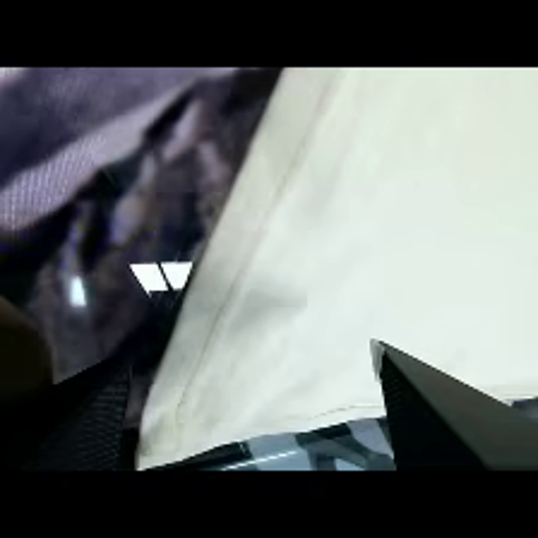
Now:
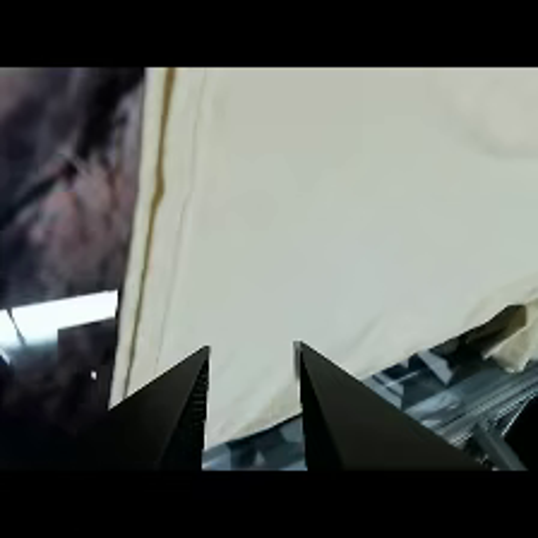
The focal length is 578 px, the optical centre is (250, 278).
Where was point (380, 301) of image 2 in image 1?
out of view
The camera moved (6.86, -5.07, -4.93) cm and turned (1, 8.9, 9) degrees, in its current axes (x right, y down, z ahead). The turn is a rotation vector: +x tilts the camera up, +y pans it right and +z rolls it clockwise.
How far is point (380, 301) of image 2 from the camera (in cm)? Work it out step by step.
Match in image 1: out of view, so can't triangulate
Depth by eye: about 41.0 cm
